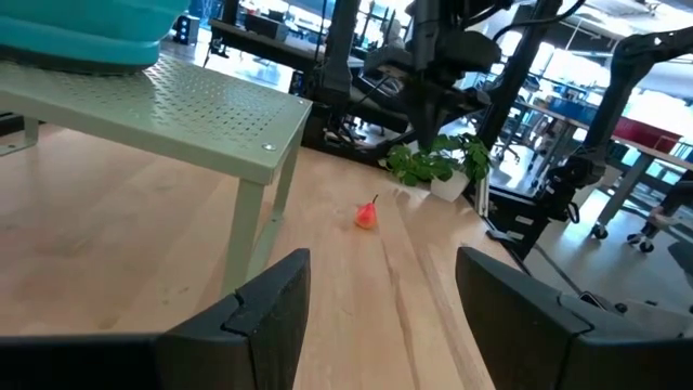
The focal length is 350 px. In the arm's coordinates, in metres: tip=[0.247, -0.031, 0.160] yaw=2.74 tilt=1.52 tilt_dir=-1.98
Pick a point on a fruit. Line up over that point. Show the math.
Fruit: at (367, 215)
Where the gripper would land: below the picture
Error right in the picture ≈ 0.059 m
Error up in the picture ≈ 0.357 m
Picture right, in the arm's axes = (cos(yaw), sin(yaw)) = (cos(2.74), sin(2.74)) = (-0.920, 0.391)
Picture up, in the arm's axes = (-sin(yaw), cos(yaw)) = (-0.391, -0.920)
Move = error right × picture right + error up × picture up = 0.059 × (-0.920, 0.391) + 0.357 × (-0.391, -0.920) = (-0.194, -0.305) m
Target = tip + move = (0.247, -0.031) + (-0.194, -0.305) = (0.053, -0.336) m
Length of the move = √((-0.194)² + (-0.305)²) = 0.361 m
Lined up before moving (within 0.02 m)? 0.361 ≥ 0.02, so no
